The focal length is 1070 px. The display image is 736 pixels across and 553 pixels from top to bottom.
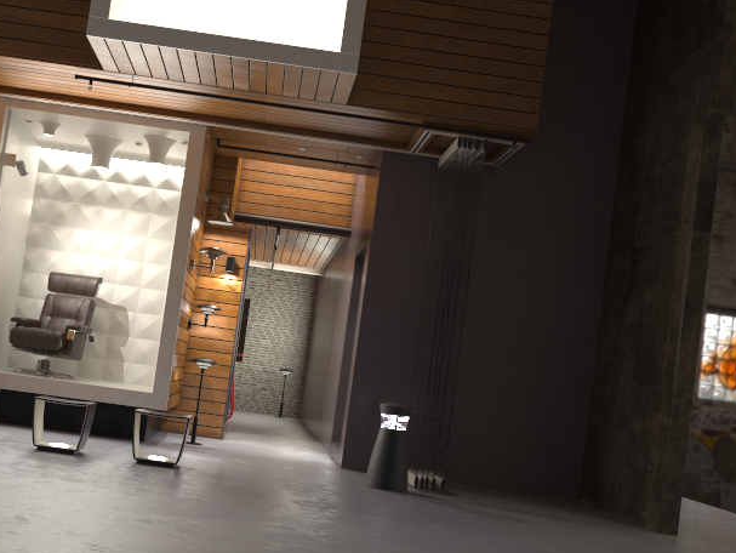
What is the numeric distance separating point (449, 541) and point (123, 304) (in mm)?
6226

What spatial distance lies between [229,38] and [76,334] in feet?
12.9

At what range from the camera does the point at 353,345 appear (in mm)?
10509

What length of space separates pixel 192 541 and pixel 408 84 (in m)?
5.03

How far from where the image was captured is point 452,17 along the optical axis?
29.6 ft

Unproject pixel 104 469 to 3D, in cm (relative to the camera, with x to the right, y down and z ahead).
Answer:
(-180, 133, 723)

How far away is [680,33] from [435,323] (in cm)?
322

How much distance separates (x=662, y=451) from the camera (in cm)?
839

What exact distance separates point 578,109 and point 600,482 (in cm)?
354

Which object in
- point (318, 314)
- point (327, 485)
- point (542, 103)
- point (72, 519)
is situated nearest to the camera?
point (72, 519)

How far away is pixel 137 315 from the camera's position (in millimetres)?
11437

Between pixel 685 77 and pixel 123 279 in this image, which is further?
pixel 123 279

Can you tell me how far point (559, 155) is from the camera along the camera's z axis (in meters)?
10.5

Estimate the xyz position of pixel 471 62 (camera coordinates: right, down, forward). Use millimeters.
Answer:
(845, -1766, 9001)

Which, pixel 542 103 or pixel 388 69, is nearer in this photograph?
pixel 388 69

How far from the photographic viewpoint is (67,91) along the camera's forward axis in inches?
377

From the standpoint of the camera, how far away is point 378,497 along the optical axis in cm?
794

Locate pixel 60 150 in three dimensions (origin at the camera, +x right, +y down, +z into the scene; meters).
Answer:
(-3.34, -1.36, 11.49)

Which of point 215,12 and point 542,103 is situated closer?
point 215,12

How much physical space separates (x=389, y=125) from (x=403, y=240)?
1.30m

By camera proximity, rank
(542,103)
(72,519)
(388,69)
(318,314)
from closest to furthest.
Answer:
1. (72,519)
2. (388,69)
3. (542,103)
4. (318,314)

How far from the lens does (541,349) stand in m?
10.3

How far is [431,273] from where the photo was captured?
9664mm
